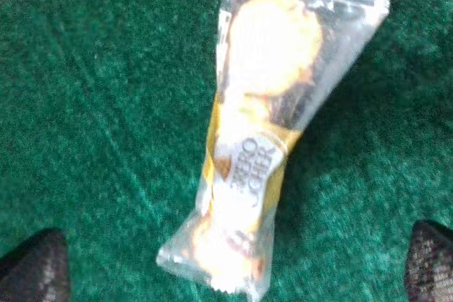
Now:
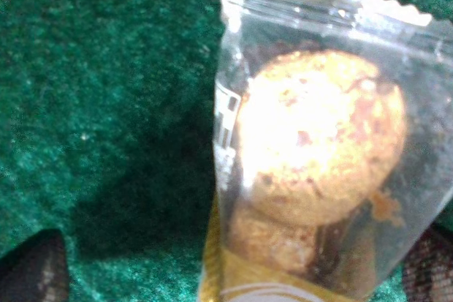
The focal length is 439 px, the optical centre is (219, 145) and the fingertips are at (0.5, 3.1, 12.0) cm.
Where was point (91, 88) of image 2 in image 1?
[147, 23]
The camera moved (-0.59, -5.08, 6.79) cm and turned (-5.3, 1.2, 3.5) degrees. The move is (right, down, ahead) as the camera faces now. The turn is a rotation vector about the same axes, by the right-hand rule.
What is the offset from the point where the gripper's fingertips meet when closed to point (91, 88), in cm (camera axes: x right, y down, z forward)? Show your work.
In image 1: (147, 23)
Lens distortion: small
Without the rotation = (147, 23) rotated by (5.3, -1.2, -3.5) degrees = (126, -17)
Disparity in y = -17 - 88 = -105 px
Pixels from centre = -17 - 145 = -162 px
Depth = (focal length · move down - pixels from centre · move ahead) / disparity = (439 · (-5.08) - (-162) · 6.79) / (-105) = (-2230.12 - (-1099.98)) / (-105) = -1130.14 / (-105) = 10.8 cm
Right of the camera = (x - centre x) · depth / focal length = (91 - 219) · 10.8 / 439 = -3.1 cm
Down from the camera = (y - centre y) · depth / focal length = (88 - 145) · 10.8 / 439 = -1.4 cm
Offset = (right, down, depth) - fingertips = (-3.1, -1.4, 10.8) - (0.5, 3.1, 12.0) = (-3.6, -4.5, -1.2) cm
Between the fingers? no
